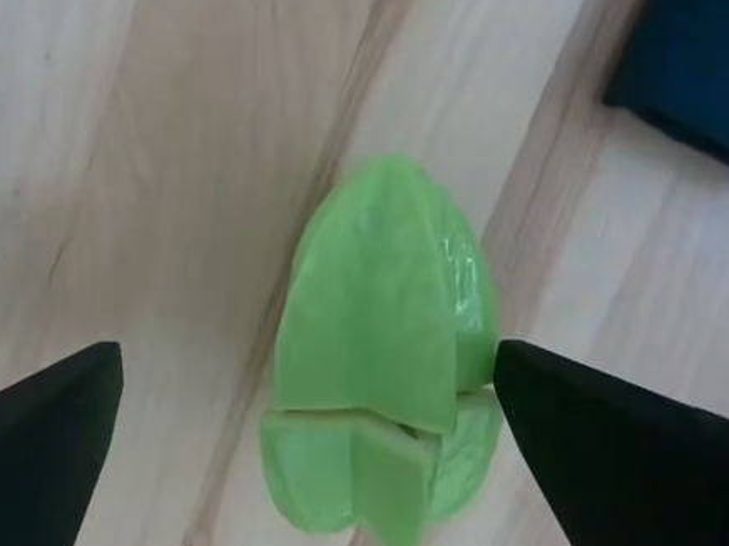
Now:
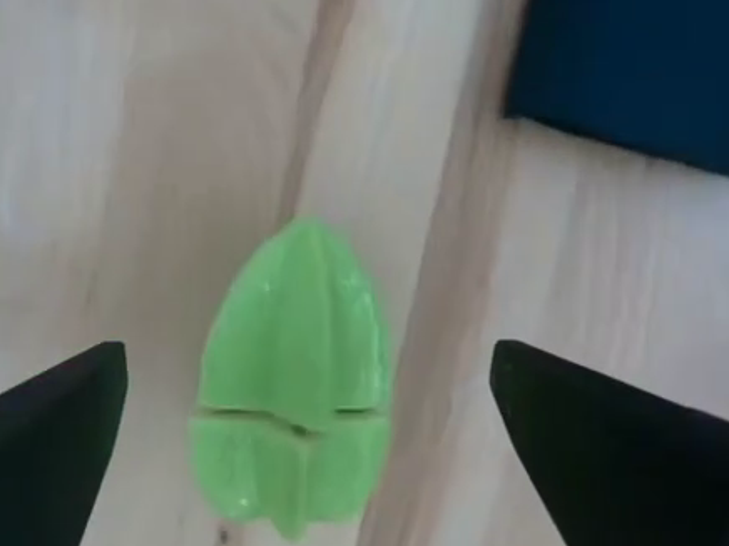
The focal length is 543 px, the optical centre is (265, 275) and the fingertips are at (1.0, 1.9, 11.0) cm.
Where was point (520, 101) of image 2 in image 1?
[625, 87]
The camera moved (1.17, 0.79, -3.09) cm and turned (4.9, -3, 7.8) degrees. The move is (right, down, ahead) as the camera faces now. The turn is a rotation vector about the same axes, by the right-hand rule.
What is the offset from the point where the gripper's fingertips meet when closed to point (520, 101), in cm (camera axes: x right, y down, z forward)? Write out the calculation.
Match in image 1: (625, 87)
Lens distortion: small
Without the rotation = (625, 87) rotated by (-4.9, 3, -7.8) degrees = (629, 83)
Shift in x = 629 - 520 = 109 px
Pixels from centre = 629 - 265 = 364 px
Depth = (focal length * move right - pixels from centre * move ahead) / shift = (543 * 1.17 - 364 * (-3.09)) / 109 = (635.31 - (-1124.76)) / 109 = 1760.07 / 109 = 16.1 cm
Right of the camera = (x - centre x) * depth / focal length = (520 - 265) * 16.1 / 543 = 7.6 cm
Down from the camera = (y - centre y) * depth / focal length = (101 - 275) * 16.1 / 543 = -5.2 cm
From the fingertips = (right, down, depth) - fingertips = (7.6, -5.2, 16.1) - (1.0, 1.9, 11.0) = (6.6, -7.1, 5.1) cm
If I closed now, would that point be between the fingertips? no
